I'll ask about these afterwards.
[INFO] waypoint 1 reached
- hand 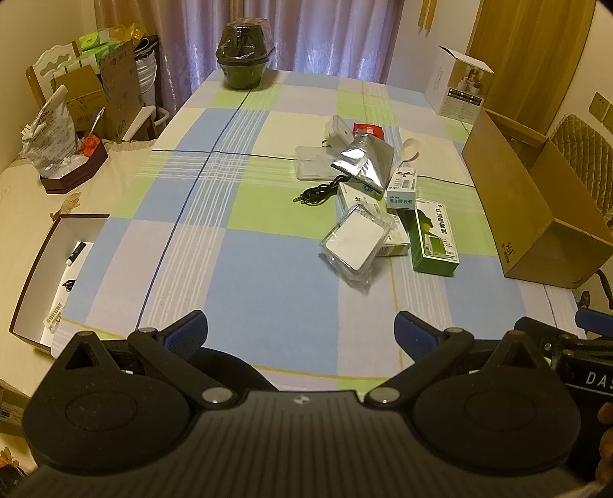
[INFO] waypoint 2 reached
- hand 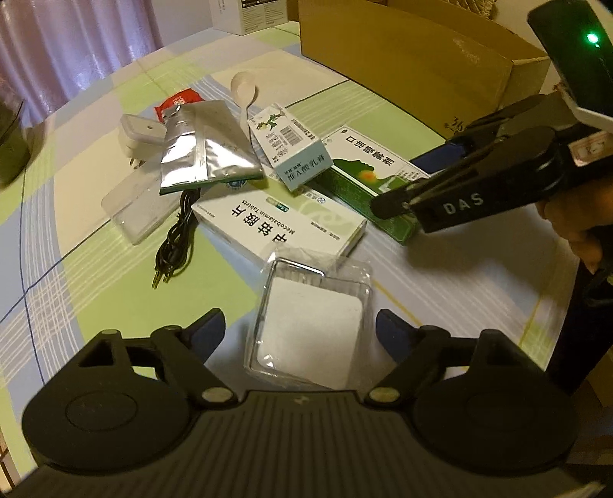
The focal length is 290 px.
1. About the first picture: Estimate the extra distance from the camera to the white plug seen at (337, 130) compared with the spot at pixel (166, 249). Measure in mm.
109
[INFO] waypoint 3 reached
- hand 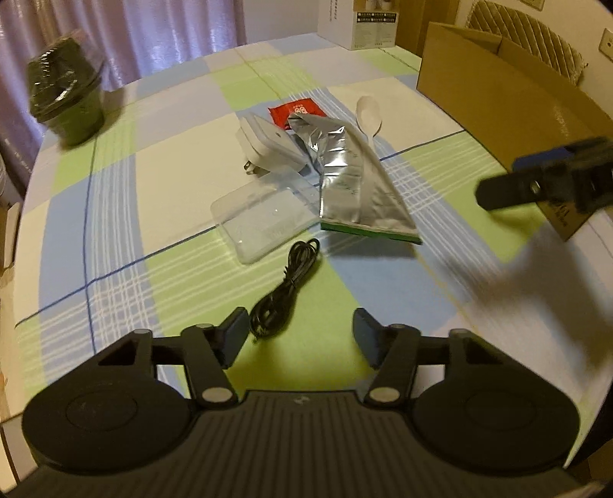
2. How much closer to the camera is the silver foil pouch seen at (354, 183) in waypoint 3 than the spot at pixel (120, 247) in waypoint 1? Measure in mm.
125
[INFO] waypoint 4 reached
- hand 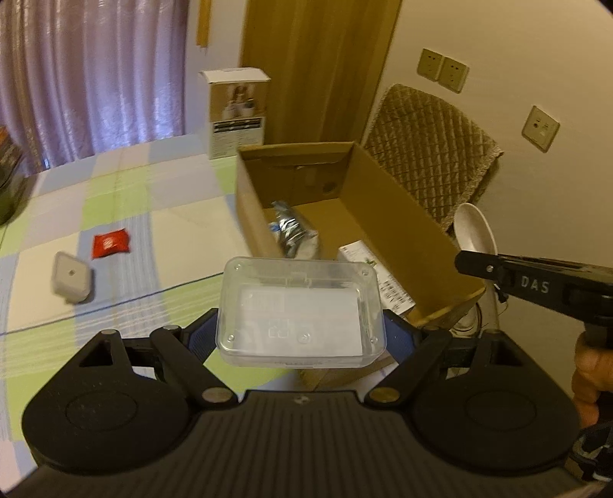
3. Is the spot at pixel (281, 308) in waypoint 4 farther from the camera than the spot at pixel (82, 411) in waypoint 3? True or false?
True
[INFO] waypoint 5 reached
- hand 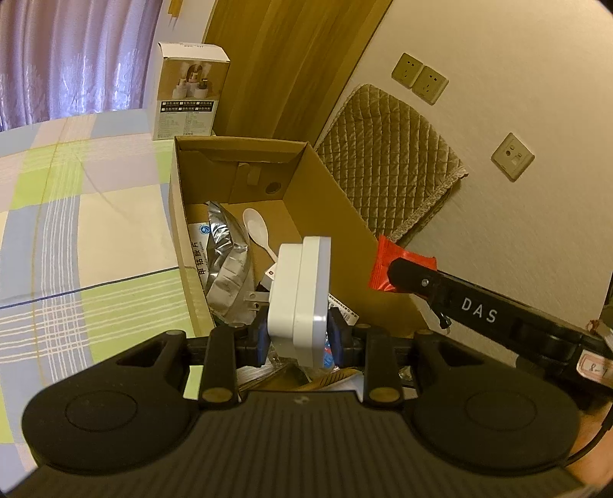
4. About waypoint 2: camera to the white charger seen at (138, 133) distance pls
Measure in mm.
236
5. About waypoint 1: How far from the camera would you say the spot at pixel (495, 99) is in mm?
737
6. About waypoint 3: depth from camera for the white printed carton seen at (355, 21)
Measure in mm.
437
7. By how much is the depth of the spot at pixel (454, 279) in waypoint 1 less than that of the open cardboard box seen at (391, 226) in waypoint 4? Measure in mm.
91
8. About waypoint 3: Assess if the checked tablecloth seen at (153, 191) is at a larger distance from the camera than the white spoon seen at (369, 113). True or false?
False
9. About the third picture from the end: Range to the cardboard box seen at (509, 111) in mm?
257
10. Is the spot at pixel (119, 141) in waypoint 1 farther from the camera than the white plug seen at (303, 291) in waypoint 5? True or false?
True
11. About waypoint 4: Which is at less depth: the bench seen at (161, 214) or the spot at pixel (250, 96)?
bench seen at (161, 214)
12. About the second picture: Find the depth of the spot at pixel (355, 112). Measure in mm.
322
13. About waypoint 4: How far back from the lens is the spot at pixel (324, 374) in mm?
245
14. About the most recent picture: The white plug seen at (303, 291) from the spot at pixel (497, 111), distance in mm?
701
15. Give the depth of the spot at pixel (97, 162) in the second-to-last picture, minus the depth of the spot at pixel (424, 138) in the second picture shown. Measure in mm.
246
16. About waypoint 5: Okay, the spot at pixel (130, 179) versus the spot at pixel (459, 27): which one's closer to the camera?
spot at pixel (130, 179)
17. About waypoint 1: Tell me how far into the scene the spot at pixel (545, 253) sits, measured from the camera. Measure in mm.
305
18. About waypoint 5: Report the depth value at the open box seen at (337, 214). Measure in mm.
403
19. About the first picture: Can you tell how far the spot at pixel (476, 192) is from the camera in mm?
486
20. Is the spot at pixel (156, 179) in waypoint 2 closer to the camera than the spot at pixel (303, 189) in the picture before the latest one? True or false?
True
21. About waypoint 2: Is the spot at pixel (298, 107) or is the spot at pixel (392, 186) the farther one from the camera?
spot at pixel (298, 107)
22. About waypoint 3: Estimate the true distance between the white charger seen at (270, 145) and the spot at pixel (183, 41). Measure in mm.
1309
